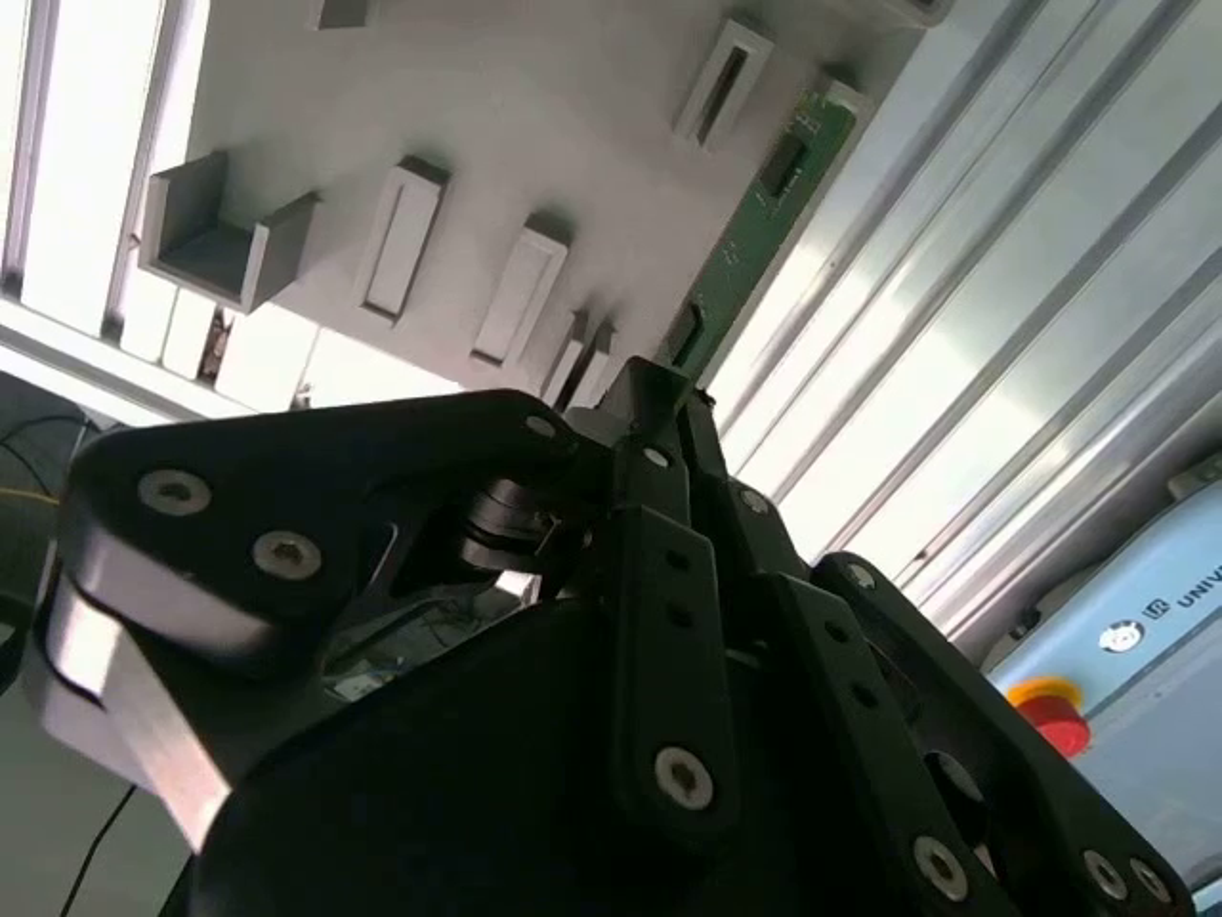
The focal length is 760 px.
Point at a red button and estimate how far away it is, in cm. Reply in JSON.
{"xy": [1054, 717], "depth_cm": 31.8}
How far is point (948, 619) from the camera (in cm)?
36.7
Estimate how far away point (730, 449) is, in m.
0.324
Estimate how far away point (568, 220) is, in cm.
26.7
